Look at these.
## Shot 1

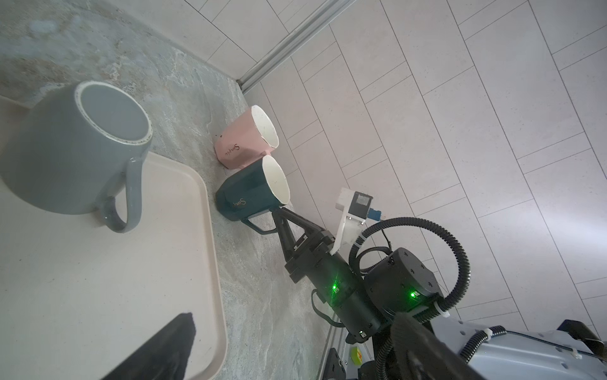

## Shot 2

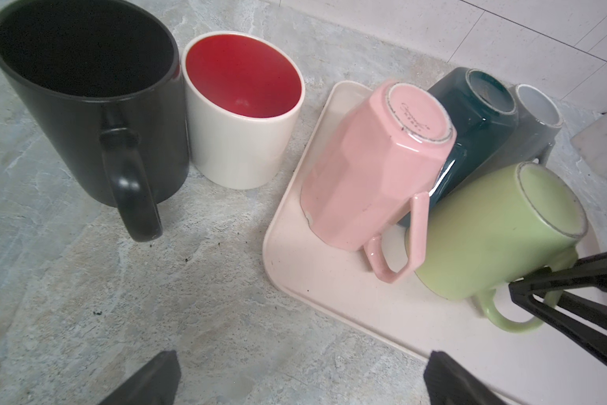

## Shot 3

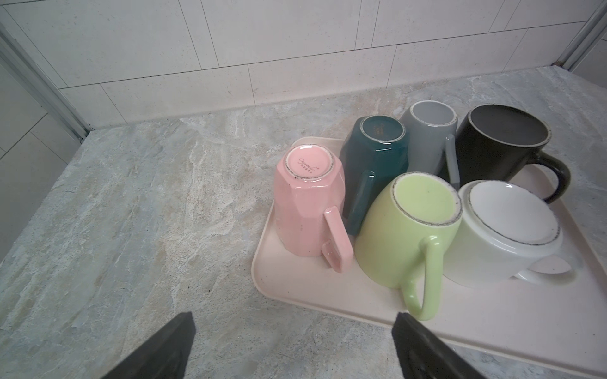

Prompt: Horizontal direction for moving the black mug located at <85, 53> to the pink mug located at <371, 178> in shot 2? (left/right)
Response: right

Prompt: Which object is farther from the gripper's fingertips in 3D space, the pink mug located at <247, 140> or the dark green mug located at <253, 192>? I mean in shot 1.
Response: pink mug

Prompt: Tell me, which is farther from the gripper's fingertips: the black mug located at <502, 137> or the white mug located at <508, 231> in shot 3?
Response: black mug

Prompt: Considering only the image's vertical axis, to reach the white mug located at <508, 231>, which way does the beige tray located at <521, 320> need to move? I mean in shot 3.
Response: up

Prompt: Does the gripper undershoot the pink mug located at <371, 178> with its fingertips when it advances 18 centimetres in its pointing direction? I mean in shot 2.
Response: no

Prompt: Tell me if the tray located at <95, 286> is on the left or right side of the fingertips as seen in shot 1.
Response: left

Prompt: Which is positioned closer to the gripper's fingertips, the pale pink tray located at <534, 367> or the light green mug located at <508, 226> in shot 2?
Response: light green mug

